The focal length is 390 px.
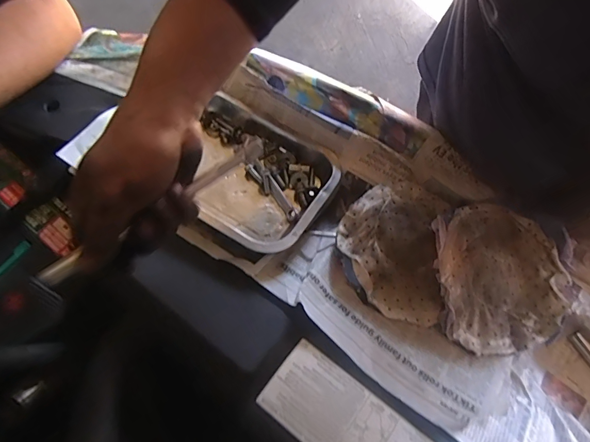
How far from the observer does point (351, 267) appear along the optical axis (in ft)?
1.499

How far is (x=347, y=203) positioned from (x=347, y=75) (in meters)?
1.549

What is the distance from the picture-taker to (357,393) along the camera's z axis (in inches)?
16.16

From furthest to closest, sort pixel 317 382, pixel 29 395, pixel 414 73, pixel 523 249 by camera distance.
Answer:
1. pixel 414 73
2. pixel 29 395
3. pixel 523 249
4. pixel 317 382

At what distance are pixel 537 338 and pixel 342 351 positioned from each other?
0.745 feet

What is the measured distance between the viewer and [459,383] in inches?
16.55

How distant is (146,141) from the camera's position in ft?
0.936

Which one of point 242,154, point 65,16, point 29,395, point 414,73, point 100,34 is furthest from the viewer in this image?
point 414,73

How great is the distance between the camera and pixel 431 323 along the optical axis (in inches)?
17.65

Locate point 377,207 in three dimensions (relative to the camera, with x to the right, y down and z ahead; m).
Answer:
(0.106, -0.017, 0.492)

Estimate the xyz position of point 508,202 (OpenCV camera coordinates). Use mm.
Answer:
(266, -24, 469)

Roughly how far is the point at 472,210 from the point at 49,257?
56.3 cm

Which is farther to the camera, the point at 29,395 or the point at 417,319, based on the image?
the point at 29,395

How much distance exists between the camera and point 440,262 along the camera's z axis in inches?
16.84

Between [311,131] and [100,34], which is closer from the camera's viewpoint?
[311,131]

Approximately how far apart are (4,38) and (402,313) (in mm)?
613

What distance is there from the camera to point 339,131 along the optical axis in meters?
0.534

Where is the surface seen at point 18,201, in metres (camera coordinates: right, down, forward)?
(-0.391, -0.028, 0.595)

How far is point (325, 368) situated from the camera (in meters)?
0.424

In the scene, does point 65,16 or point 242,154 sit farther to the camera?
point 65,16

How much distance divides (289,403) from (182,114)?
301mm

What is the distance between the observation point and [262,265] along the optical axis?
481mm

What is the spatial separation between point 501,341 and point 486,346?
19 mm
